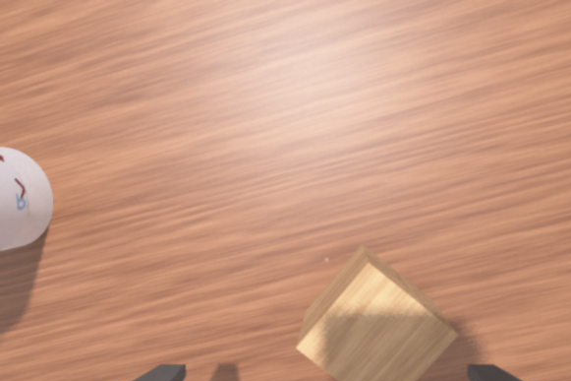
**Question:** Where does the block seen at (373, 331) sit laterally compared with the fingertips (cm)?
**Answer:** 1.6 to the right

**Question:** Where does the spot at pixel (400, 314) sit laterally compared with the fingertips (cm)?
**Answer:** 2.5 to the right

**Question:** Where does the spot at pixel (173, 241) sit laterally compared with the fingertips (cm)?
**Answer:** 6.7 to the left

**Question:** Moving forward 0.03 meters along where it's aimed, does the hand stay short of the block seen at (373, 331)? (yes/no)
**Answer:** no

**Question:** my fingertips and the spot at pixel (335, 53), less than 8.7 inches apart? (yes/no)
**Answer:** yes

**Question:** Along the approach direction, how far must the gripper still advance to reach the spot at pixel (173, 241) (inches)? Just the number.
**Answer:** 2.2

